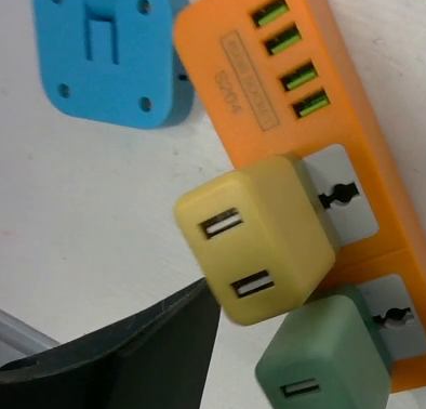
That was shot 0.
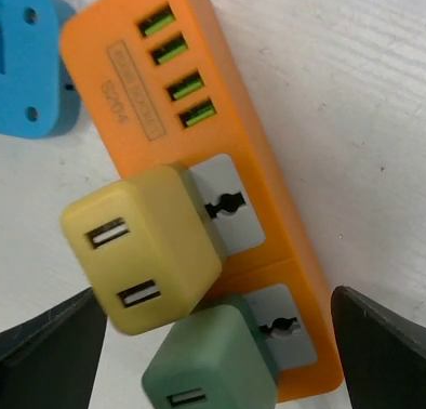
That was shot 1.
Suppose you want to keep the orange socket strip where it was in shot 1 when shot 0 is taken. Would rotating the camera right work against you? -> no
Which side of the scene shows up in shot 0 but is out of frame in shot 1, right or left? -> left
